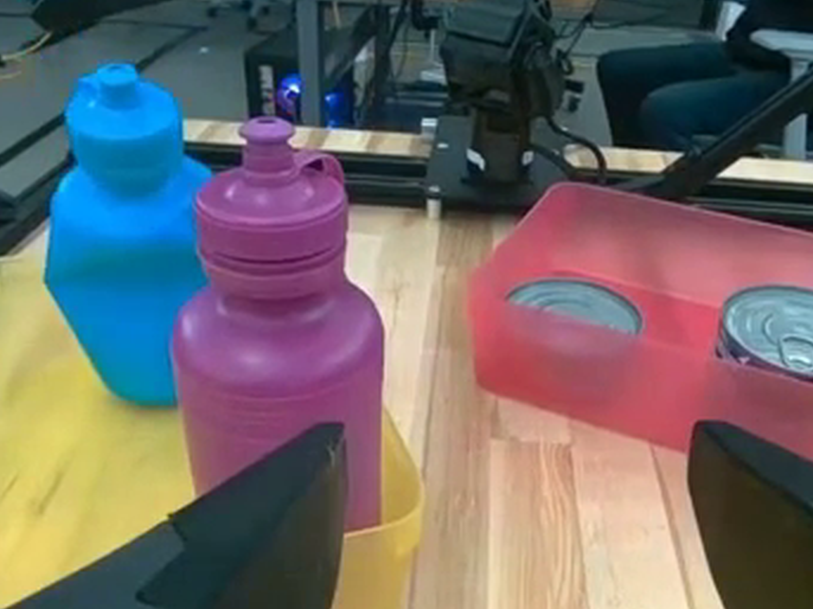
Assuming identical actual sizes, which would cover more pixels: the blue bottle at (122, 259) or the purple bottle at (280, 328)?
The purple bottle
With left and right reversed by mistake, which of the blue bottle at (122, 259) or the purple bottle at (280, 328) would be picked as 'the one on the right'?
The blue bottle
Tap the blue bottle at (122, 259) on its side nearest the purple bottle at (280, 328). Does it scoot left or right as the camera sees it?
Left
